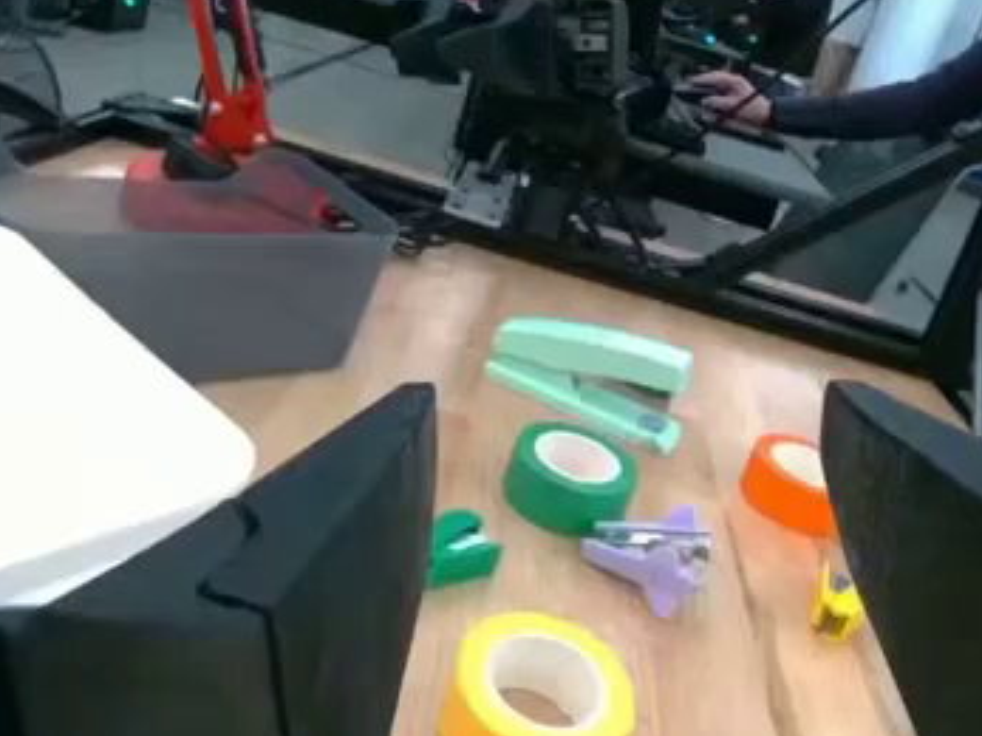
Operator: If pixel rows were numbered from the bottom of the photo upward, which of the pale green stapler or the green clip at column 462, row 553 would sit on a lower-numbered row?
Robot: the green clip
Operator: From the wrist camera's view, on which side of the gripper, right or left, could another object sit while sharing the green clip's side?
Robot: left
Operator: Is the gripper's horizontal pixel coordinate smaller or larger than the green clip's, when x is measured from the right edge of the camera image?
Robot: smaller
